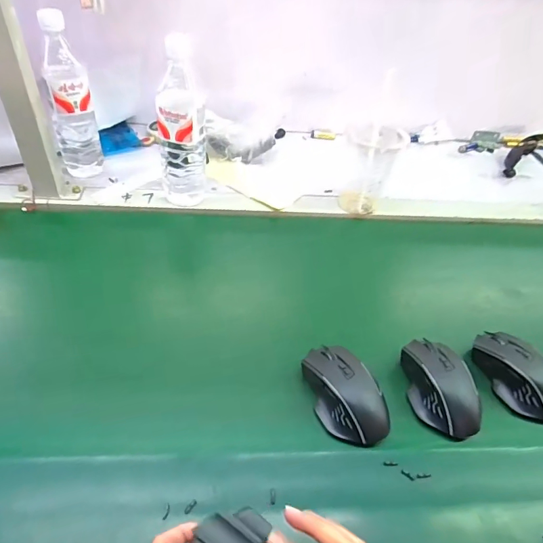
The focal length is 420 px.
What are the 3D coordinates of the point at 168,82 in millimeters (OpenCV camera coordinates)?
(-137, -244, 573)

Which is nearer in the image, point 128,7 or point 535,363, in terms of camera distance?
point 535,363

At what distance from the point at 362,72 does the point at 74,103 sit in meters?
0.55

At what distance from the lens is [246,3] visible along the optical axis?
2.565 ft

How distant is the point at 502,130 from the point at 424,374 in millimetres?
731

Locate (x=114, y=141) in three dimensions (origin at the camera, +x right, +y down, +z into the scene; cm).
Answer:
(-29.9, -23.9, 79.9)

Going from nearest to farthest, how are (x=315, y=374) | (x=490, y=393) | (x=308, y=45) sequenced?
1. (x=315, y=374)
2. (x=490, y=393)
3. (x=308, y=45)

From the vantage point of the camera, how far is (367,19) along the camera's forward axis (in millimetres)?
828

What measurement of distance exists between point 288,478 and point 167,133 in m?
0.47

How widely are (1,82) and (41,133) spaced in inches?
2.83

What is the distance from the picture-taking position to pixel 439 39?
0.86 meters

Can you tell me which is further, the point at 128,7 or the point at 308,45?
the point at 308,45

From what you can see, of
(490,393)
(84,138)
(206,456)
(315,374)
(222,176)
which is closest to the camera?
(206,456)

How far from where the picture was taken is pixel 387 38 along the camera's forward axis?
84.8 centimetres

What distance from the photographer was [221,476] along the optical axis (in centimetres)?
36.9

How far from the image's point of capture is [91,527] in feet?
1.06

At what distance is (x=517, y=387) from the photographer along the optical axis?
0.47 metres

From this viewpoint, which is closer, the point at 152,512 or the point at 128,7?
the point at 152,512

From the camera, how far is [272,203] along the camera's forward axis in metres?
0.70

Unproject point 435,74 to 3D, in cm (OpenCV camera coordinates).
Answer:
(31.9, -38.1, 89.7)

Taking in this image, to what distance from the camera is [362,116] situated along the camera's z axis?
3.010 feet

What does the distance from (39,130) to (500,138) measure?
35.44 inches

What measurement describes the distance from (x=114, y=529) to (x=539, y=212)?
0.84 metres
